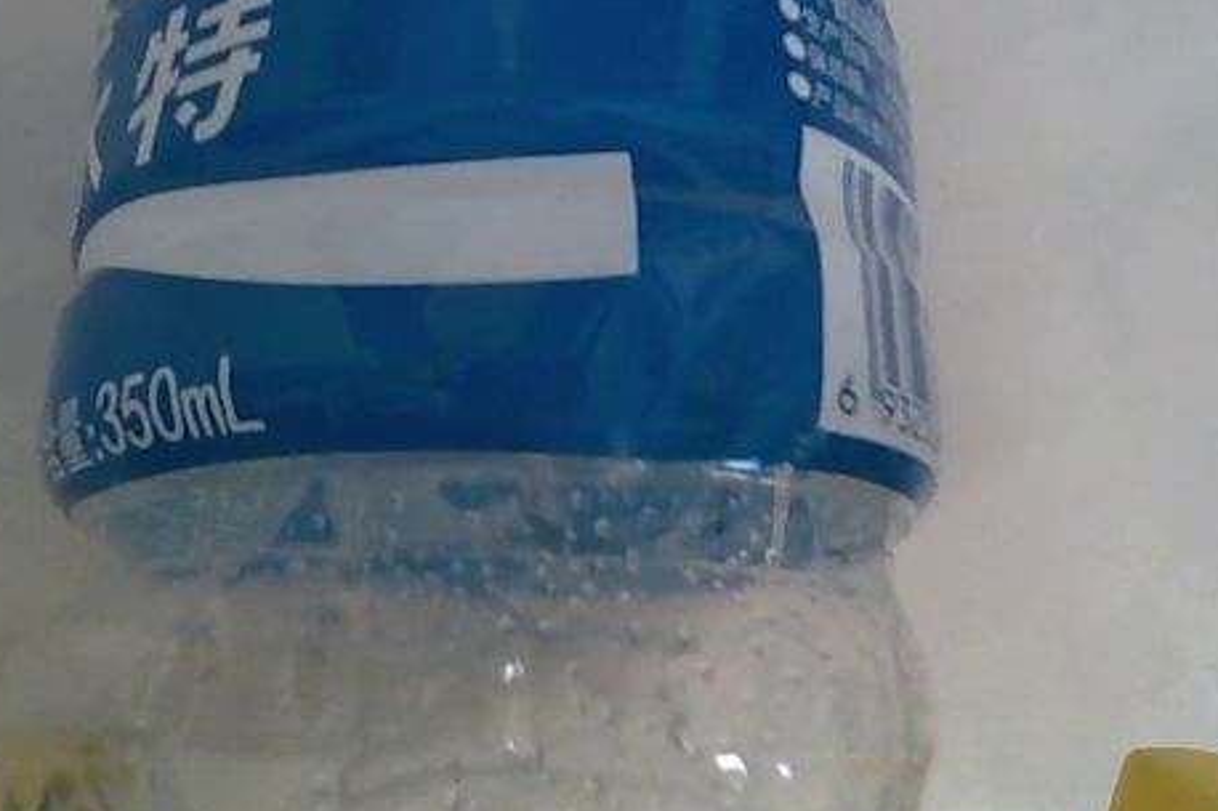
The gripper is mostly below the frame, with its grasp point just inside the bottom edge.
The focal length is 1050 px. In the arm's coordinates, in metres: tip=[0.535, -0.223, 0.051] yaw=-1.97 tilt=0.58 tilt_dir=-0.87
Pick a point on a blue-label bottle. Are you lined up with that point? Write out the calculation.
Blue-label bottle: pixel (493, 312)
Going straight down, the gripper lands at: (553, 741)
Gap right in the picture ≈ -0.017 m
Gap up in the picture ≈ 0.037 m
Picture right, in the arm's axes = (cos(yaw), sin(yaw)) = (cos(-1.97), sin(-1.97)) = (-0.389, -0.921)
Picture up, in the arm's axes = (-sin(yaw), cos(yaw)) = (0.921, -0.389)
Move = gap right * picture right + gap up * picture up = -0.017 * (-0.389, -0.921) + 0.037 * (0.921, -0.389) = (0.041, 0.001) m
Target = tip + move = (0.535, -0.223) + (0.041, 0.001) = (0.576, -0.222) m
Distance to move = sqrt(0.041^2 + 0.001^2) = 0.041 m
Lined up (within 0.02 m)? 0.041 >= 0.02, so no
